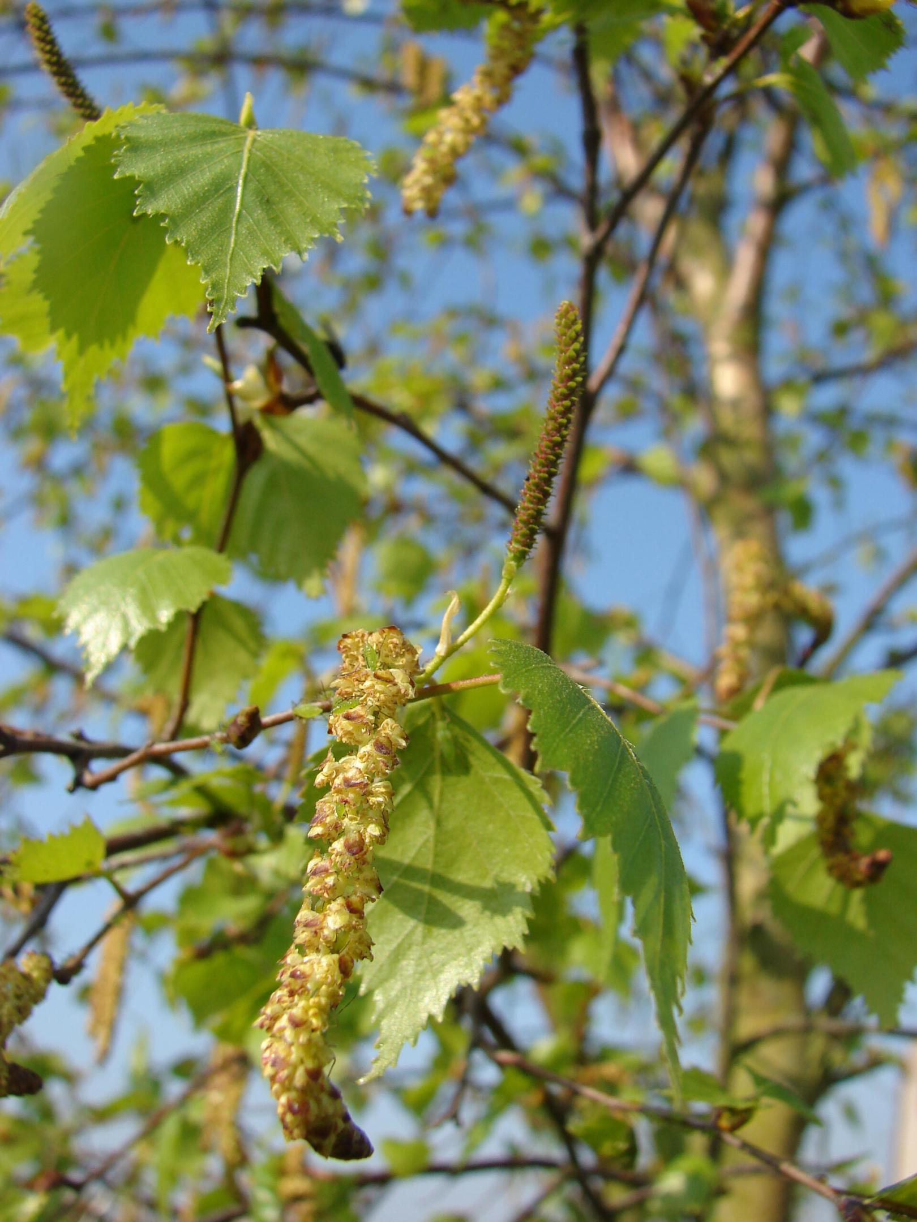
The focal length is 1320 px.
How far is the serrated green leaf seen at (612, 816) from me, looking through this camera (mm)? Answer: 120 millimetres
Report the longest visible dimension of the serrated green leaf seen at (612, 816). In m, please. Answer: 0.041 metres
